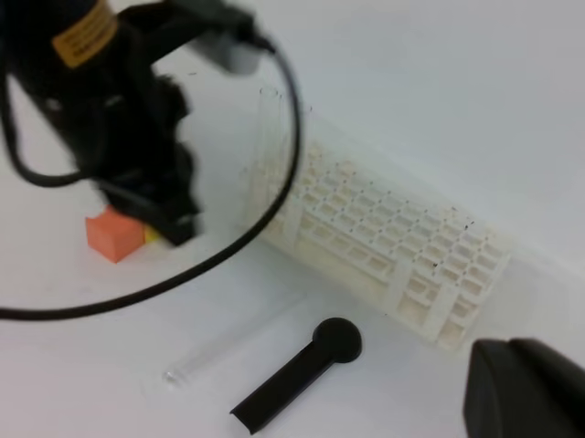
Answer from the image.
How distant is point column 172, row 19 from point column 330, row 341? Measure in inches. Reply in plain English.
Going straight from point column 330, row 341 to point column 172, row 19 covers 11.2 in.
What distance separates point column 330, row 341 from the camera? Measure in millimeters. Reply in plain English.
The depth of point column 330, row 341 is 477 mm.
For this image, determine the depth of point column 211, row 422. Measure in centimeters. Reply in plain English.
From the viewpoint of this photo, point column 211, row 422 is 41.8 cm away.
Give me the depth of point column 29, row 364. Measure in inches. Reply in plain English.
The range from the camera to point column 29, row 364 is 16.9 in.
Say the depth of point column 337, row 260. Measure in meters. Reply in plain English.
The camera is separated from point column 337, row 260 by 0.528 m.
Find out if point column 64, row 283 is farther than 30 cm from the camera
Yep.
